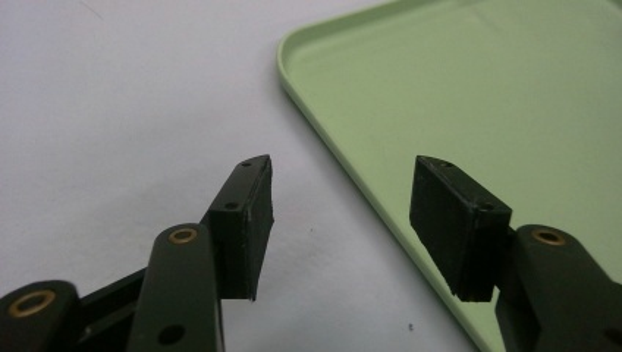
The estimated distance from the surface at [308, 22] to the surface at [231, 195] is 0.18 meters.
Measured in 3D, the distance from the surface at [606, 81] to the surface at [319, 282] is 0.30 meters.
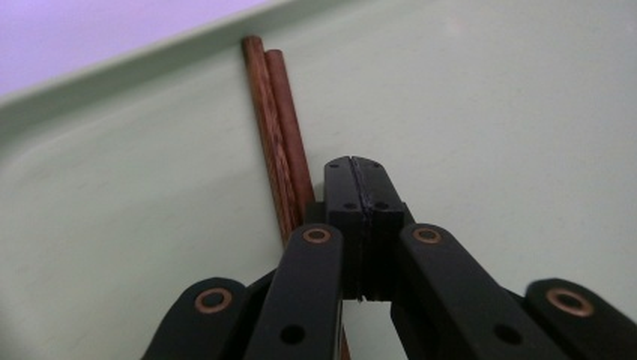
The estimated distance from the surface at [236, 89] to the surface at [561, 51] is 0.17 meters.
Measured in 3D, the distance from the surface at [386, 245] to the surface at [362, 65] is 0.08 meters.
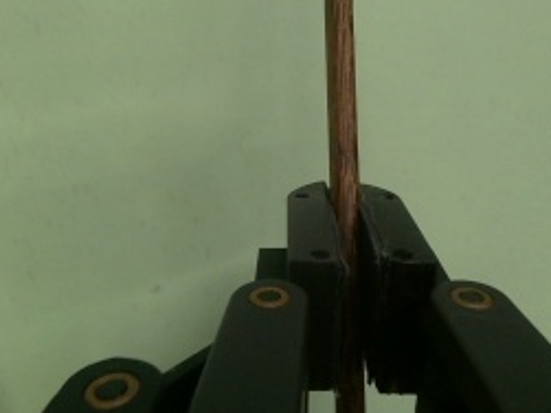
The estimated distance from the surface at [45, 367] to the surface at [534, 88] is 0.19 meters.
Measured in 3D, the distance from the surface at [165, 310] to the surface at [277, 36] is 0.08 meters.
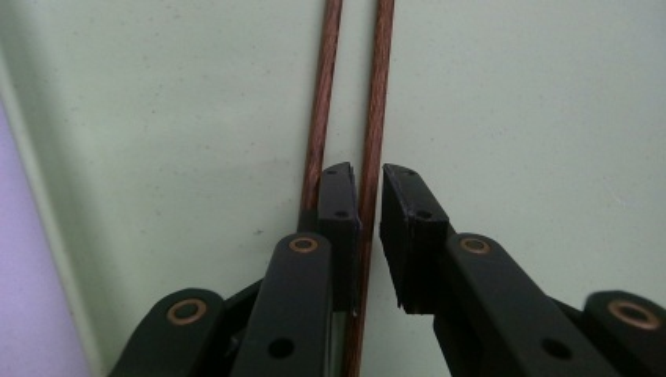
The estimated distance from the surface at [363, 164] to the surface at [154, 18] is 0.08 meters.
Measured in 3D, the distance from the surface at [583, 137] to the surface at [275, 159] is 0.14 meters.
